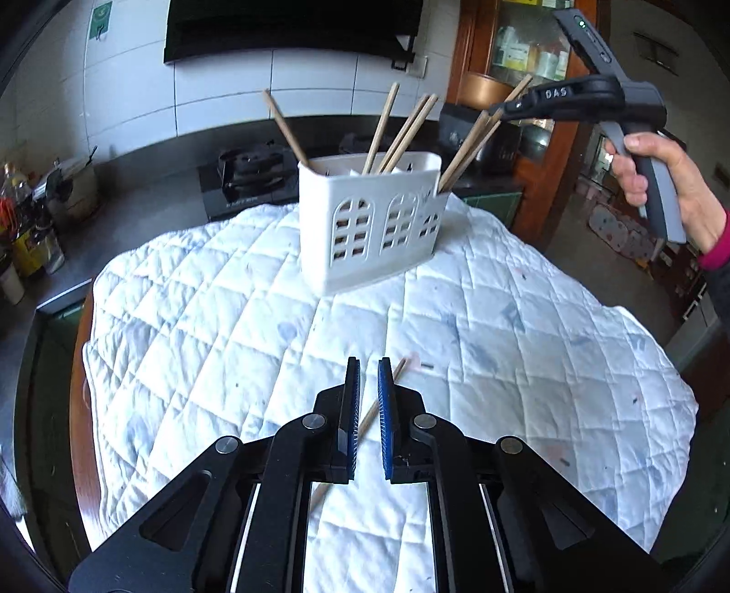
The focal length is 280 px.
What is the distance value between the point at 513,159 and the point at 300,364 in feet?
3.58

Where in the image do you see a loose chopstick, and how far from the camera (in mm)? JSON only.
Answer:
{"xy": [370, 416], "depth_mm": 222}

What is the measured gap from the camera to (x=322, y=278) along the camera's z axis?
0.31m

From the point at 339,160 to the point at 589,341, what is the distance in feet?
1.35

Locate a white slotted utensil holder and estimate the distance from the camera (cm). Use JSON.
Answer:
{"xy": [372, 227], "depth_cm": 29.3}

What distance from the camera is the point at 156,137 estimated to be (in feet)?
1.96

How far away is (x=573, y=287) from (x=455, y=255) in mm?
232

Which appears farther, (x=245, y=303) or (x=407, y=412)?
(x=245, y=303)

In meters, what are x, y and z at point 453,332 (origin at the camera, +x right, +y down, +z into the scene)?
(0.096, 0.042, 0.305)

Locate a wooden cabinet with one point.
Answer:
(510, 68)

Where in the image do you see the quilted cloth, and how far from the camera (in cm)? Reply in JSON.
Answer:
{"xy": [502, 329], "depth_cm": 32.0}

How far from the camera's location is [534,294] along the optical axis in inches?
14.86

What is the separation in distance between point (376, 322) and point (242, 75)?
910 mm

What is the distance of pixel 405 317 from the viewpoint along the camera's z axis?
0.32 metres

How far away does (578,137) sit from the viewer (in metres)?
0.73

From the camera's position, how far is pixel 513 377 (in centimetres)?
26.5

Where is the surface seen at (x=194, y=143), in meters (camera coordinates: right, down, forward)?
(-0.555, -0.487, 0.677)

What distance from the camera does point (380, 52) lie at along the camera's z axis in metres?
0.75

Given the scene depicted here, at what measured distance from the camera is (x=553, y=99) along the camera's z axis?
0.485 ft

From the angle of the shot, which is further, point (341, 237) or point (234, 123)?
point (234, 123)

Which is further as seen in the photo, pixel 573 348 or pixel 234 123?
pixel 234 123
